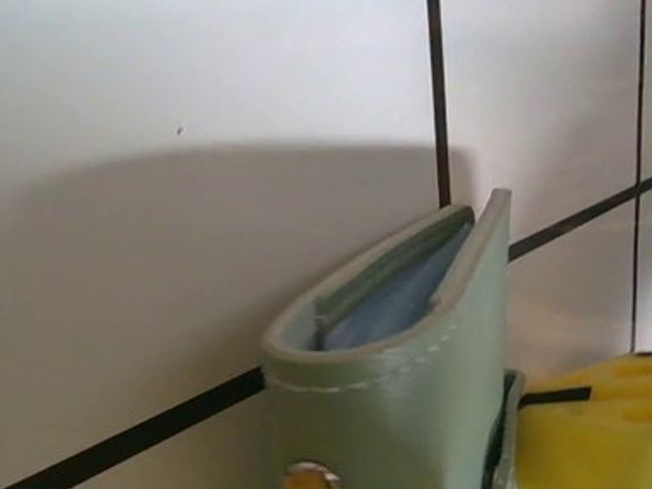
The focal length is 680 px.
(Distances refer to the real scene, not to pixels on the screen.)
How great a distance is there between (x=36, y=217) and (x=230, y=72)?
32 mm

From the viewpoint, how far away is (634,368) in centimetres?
15.7

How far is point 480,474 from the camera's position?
0.363ft

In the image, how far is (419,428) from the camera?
0.077 m

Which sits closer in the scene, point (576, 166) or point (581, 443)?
point (581, 443)

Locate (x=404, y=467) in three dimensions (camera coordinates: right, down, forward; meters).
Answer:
(0.009, 0.026, 0.077)

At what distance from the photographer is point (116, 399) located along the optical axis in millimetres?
85

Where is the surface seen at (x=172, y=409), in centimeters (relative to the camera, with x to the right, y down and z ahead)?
(-2.1, 2.2, 9.1)

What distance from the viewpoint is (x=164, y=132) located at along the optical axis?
87 millimetres

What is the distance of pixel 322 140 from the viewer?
0.106 metres

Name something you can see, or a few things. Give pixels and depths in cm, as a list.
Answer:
- card holder (388, 406): 7.3 cm

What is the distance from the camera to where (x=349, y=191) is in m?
0.112

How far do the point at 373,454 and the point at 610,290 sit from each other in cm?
14.6

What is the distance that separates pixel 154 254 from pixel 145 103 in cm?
1.9

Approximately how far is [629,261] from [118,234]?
16.9cm

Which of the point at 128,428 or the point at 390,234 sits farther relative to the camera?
the point at 390,234

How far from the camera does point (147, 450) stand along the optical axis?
0.089 meters
